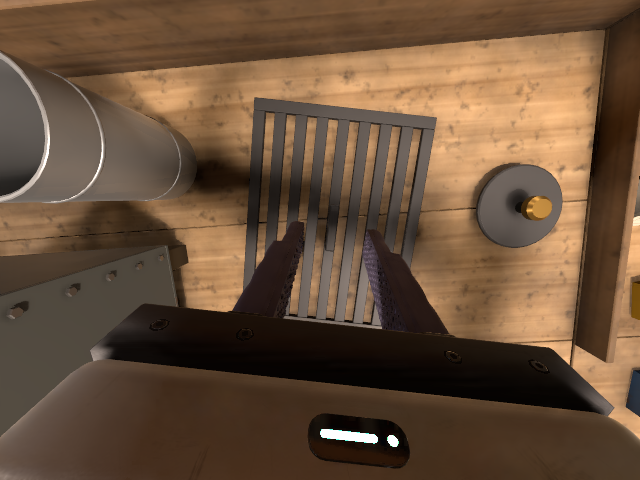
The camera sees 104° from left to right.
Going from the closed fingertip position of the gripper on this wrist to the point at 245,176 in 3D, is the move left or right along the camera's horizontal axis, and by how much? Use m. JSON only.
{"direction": "left", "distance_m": 0.094}

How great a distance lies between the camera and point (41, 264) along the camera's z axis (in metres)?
0.19

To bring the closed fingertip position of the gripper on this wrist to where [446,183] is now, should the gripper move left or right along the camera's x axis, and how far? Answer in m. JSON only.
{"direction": "right", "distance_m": 0.126}

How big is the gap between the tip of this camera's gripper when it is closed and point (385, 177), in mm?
111

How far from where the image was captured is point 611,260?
256 mm

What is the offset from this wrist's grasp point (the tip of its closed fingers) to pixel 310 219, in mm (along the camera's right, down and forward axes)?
(-22, -22, 67)

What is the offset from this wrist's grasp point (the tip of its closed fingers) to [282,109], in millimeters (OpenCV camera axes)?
(-50, -133, 48)

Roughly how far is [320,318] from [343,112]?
0.23 meters

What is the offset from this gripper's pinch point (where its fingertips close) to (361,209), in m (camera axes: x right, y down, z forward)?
(0.035, -0.033, 0.071)

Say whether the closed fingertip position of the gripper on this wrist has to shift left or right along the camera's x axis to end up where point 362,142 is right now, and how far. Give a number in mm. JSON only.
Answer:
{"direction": "right", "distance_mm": 33}

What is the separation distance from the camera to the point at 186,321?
7.2cm

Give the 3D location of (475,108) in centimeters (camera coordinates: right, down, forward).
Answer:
(16.1, -13.6, 25.9)

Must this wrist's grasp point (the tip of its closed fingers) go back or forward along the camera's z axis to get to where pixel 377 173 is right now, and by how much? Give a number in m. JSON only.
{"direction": "forward", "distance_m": 0.057}

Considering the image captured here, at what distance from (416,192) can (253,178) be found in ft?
0.58

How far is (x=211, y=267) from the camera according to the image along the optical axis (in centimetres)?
29.4

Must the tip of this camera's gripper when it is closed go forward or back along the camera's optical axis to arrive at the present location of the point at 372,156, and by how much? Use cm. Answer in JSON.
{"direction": "forward", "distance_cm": 6.1}

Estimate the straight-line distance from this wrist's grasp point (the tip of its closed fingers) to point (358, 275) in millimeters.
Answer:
100

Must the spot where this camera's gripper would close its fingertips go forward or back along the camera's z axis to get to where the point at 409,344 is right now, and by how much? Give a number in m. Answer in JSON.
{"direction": "back", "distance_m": 0.135}

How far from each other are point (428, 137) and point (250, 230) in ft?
0.70

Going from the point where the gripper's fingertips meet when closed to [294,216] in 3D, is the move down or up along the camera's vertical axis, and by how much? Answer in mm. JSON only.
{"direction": "up", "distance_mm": 25}
